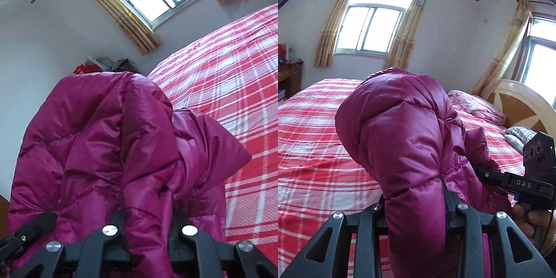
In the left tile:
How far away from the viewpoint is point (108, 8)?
1907 mm

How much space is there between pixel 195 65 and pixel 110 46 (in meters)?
2.146

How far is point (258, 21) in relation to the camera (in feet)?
1.951

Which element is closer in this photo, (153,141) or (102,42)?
(153,141)

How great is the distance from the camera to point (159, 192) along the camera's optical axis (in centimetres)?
9.8

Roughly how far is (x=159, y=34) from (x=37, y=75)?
1.683 metres

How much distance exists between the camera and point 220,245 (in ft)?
0.220

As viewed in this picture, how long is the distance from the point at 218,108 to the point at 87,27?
2.720 m

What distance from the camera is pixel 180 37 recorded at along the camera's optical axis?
1.930 m

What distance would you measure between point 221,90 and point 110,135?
14.00 inches

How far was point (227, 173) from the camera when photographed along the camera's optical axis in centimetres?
12.0

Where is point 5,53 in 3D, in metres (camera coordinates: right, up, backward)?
(-1.864, 1.225, -1.855)

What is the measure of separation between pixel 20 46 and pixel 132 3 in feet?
5.440

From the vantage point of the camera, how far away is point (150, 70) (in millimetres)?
2456

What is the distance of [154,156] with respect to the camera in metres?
0.102

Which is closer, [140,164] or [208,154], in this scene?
[140,164]

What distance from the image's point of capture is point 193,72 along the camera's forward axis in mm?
623

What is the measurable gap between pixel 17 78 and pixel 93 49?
4.100 ft

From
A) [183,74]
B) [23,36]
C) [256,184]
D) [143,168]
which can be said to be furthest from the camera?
[23,36]

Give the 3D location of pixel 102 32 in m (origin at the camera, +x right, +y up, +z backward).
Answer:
(-0.533, 1.540, -2.313)

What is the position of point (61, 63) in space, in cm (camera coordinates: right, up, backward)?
(-113.5, 111.1, -236.0)

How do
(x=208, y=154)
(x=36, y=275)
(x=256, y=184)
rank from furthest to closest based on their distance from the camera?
(x=256, y=184), (x=208, y=154), (x=36, y=275)

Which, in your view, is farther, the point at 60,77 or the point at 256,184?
the point at 60,77
